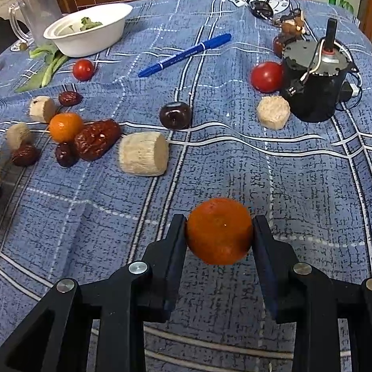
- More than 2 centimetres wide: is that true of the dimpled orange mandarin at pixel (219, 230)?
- yes
